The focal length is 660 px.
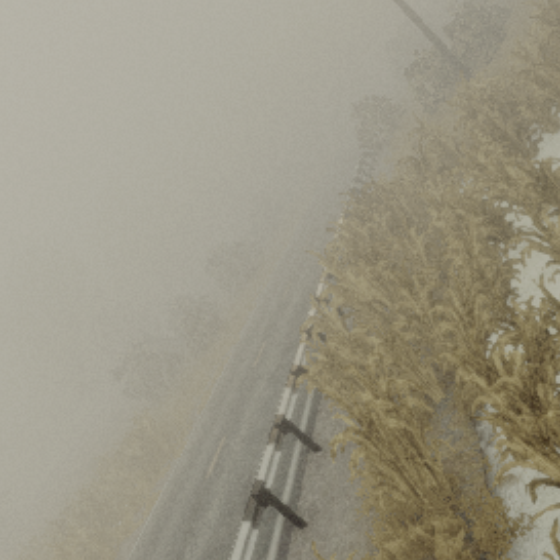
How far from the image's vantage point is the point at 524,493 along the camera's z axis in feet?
24.9

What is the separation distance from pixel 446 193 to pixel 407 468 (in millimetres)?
7617

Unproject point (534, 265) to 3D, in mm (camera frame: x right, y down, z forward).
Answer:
(4420, -212, 12904)

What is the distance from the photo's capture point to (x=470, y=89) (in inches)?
684

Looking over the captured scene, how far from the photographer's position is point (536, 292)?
12.0 metres

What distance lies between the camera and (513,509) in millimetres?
7453

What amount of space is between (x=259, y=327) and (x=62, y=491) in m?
29.0

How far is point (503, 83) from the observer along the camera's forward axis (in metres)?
17.2

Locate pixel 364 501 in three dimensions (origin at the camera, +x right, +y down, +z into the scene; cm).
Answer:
(101, 291, 877)

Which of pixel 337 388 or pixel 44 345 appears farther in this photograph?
pixel 44 345

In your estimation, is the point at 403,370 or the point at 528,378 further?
the point at 403,370

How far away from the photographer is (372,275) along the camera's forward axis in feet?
42.5

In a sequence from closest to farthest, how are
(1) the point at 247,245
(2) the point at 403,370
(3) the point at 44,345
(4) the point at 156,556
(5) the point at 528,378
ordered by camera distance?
(5) the point at 528,378 < (2) the point at 403,370 < (4) the point at 156,556 < (1) the point at 247,245 < (3) the point at 44,345

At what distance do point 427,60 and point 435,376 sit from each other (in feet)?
70.8

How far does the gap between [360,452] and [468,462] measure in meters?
1.73

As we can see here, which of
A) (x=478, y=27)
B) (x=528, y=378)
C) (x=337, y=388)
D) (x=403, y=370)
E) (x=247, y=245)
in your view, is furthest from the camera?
(x=247, y=245)

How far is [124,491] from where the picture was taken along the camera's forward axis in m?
24.0

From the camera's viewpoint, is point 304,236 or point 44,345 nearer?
point 304,236
